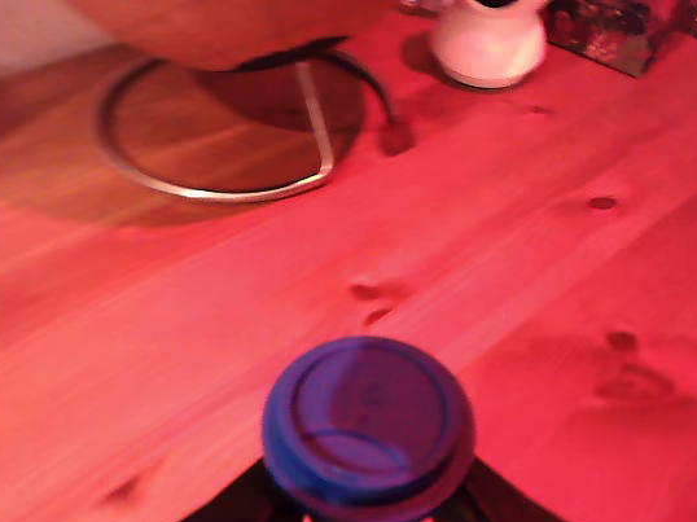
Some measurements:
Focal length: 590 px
**Question:** Give your best guess for how wide the dark blue coffee capsule is. In centimeters, please.
**Answer:** A grasp on the dark blue coffee capsule requires a jaw opening of about 3.2 cm.

**Question:** Where along the depth axis is the wooden table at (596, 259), counting from the camera? In centimeters, please.
**Answer:** The wooden table sits 32.0 cm from the camera.

